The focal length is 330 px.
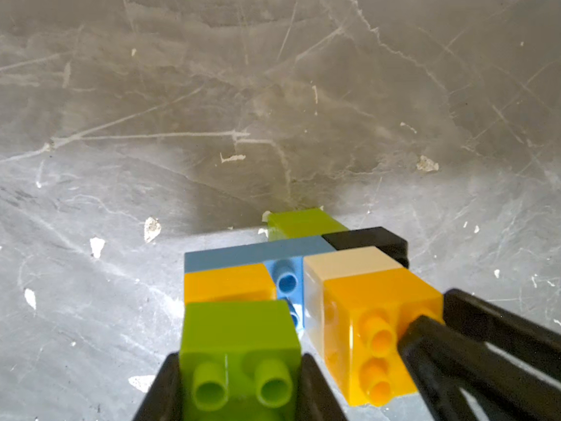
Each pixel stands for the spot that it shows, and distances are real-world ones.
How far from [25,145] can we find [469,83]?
246 millimetres

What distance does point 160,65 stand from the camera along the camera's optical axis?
153 millimetres

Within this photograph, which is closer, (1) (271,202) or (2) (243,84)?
(2) (243,84)

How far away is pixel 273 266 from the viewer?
0.132m

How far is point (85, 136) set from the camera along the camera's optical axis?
150 mm

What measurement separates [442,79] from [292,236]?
0.127 metres

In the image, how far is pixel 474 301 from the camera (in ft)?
0.359

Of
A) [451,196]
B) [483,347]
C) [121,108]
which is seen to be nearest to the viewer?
[483,347]

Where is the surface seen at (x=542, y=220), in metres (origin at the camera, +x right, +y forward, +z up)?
(0.173, 0.251, -0.005)

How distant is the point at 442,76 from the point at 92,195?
20.6 cm

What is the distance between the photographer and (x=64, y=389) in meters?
0.178

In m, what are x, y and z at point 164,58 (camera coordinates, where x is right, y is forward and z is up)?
(-0.058, 0.153, 0.071)

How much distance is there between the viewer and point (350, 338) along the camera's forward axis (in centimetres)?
10.4

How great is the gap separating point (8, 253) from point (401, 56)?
23.3cm

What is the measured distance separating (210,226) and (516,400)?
5.36 inches

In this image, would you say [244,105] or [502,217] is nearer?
[244,105]

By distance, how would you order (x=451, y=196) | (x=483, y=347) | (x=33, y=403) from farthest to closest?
1. (x=451, y=196)
2. (x=33, y=403)
3. (x=483, y=347)

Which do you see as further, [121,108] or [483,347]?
[121,108]

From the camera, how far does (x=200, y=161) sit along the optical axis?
17.0 cm

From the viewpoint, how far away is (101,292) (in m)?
0.171

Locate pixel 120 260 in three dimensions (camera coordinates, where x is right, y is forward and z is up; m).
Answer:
(-0.088, 0.170, -0.025)

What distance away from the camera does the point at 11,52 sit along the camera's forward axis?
13.1 cm

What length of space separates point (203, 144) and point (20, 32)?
0.097 metres
